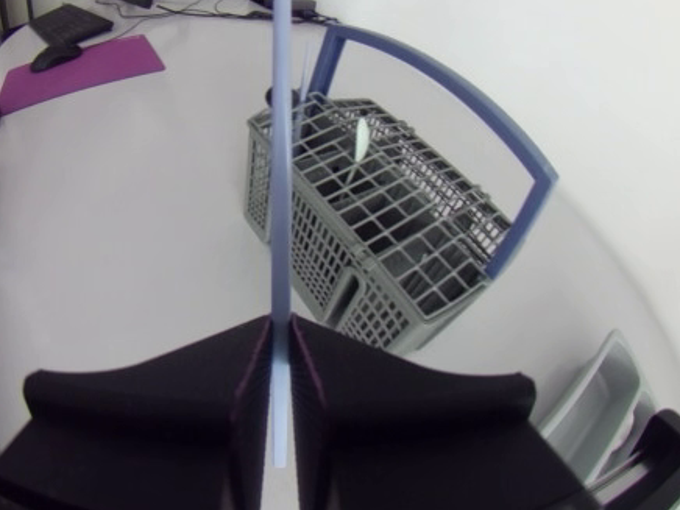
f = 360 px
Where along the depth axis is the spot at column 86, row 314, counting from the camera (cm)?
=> 25 cm or so.
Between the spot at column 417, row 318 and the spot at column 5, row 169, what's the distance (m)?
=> I get 0.53 m.
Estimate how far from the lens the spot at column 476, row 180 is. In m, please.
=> Roughly 0.54 m from the viewpoint.
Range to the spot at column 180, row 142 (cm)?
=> Close to 42 cm.
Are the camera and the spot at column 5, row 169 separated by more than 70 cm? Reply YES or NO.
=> NO.
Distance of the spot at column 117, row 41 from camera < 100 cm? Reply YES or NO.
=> YES.
